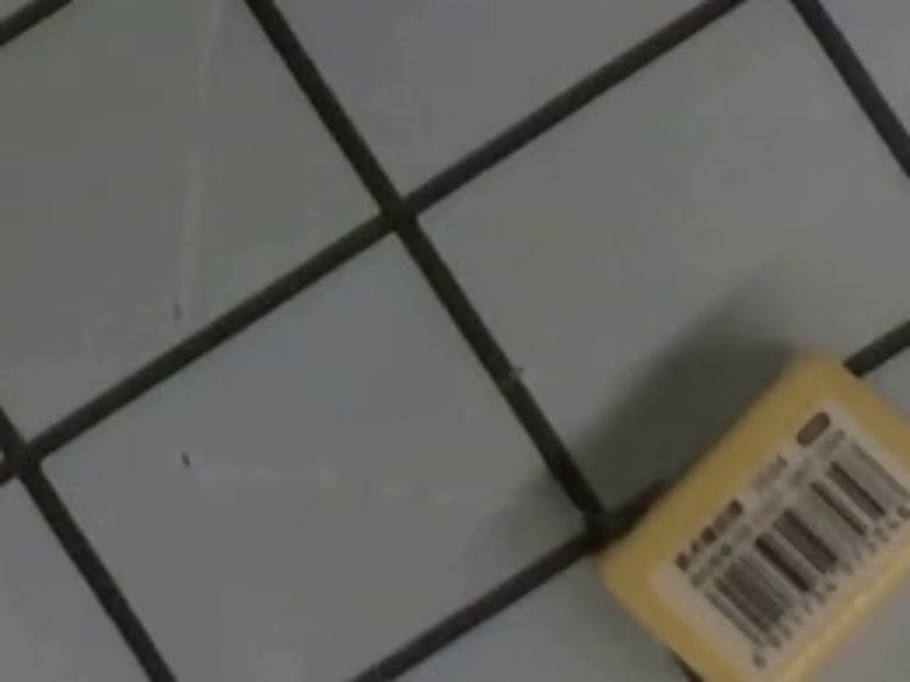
> What gripper opening do I need for the eraser? A rough figure will do.
It measures about 28 millimeters.
> Compute the real length of the eraser. A rough figure will do.
About 41 millimeters.
> Depth to the eraser, please. A rough figure will do.
I'd say 273 millimeters.
